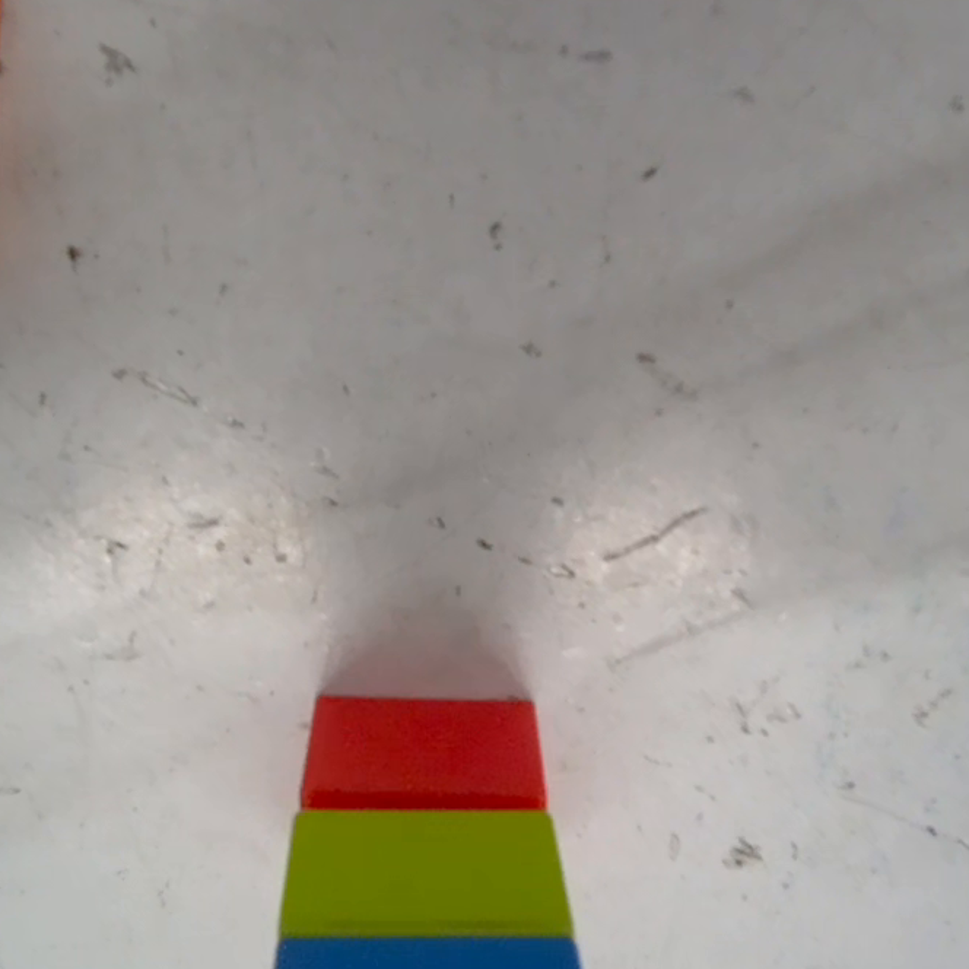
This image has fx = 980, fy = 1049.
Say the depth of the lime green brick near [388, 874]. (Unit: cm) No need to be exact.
The camera is 11 cm from the lime green brick near [388, 874].

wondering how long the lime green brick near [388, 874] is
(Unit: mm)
Probably 30 mm.

